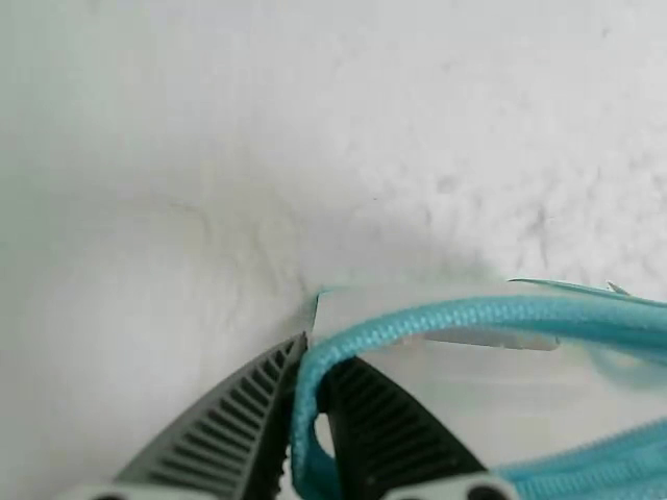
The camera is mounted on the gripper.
Distance to point (224,154) exceeds distance to point (210,476) by how much, in centimeters? Round it. Return JSON.

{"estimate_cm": 22}

Point (233,426) is how far from the camera, in centimeters? Round it. Return JSON.

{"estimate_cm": 9}

At what distance from the camera does point (594,245) appear, in centimeters? Round it. Return JSON.

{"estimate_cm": 30}

Depth of point (266,33) from the viewer, in centimeters? Round it. Return JSON.

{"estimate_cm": 31}

